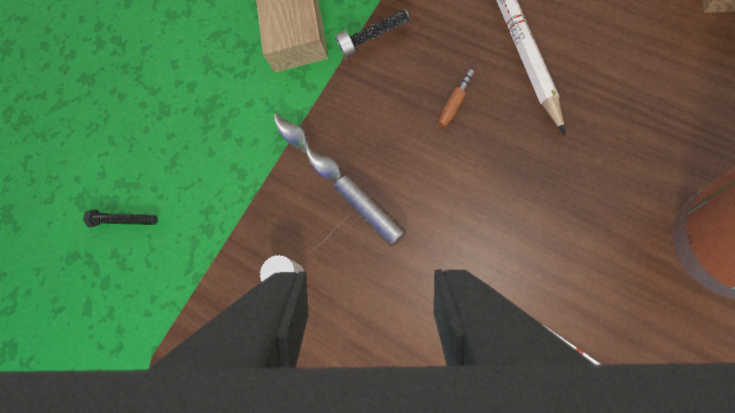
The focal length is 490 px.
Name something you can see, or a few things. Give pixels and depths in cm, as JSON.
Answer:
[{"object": "pencil", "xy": [532, 60], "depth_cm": 25.9}, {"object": "bolt", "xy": [369, 33], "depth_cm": 28.3}, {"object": "plug", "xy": [455, 101], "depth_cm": 26.4}, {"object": "block", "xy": [291, 32], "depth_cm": 28.3}]

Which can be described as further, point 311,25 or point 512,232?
point 311,25

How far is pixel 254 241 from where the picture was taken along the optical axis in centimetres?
26.9

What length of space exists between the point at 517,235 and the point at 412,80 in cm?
10.5

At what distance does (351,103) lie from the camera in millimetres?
283

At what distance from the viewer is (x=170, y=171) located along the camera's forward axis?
11.58 inches

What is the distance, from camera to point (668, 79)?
9.94 inches

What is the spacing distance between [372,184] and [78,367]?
0.190m

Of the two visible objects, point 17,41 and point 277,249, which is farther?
point 17,41

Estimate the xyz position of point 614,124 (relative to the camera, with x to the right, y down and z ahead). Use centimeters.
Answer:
(12.7, -4.2, 25.1)

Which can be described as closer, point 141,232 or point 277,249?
point 277,249

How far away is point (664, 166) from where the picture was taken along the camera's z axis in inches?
9.47

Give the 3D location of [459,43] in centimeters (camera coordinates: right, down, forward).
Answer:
(5.3, -9.4, 28.1)

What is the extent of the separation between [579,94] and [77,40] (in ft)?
1.072

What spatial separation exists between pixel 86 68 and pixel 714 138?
37.5cm

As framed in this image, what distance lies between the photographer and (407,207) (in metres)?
0.259

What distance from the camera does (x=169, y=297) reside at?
271mm

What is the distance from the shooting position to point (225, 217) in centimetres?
27.9
